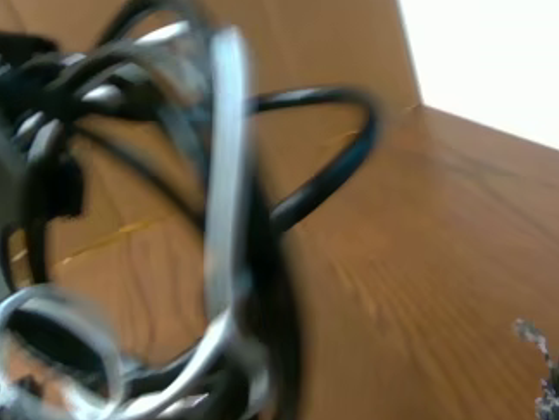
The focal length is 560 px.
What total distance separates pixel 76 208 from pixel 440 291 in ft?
1.619

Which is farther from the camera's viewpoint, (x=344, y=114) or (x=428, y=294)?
(x=344, y=114)

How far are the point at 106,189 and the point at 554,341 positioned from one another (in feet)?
2.484

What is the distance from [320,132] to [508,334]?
2.013 feet

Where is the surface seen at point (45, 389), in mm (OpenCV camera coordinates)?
(-285, 218, 666)

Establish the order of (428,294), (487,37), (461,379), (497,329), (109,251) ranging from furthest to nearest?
(109,251)
(487,37)
(428,294)
(497,329)
(461,379)

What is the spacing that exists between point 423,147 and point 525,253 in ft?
1.128

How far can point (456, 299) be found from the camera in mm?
568

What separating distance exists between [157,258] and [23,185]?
0.760 meters

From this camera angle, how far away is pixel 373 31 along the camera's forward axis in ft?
3.310

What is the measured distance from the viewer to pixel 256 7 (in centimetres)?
94.5

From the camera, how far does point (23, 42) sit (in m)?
0.200

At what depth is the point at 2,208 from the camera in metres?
0.144

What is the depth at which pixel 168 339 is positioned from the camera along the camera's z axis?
0.678 m

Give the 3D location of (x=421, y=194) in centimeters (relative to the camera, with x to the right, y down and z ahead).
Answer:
(19.5, -2.1, 77.9)

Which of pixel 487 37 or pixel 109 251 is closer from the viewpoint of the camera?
pixel 487 37

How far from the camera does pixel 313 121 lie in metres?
1.040

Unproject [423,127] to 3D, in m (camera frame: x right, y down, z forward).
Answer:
(0.250, -0.144, 0.988)

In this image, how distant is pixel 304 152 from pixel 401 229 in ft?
1.224

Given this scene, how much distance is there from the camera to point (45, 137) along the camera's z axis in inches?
6.00

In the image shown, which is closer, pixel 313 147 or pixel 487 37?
pixel 487 37

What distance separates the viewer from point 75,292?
34.58 inches

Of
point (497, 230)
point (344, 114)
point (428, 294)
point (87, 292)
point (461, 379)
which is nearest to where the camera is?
point (461, 379)
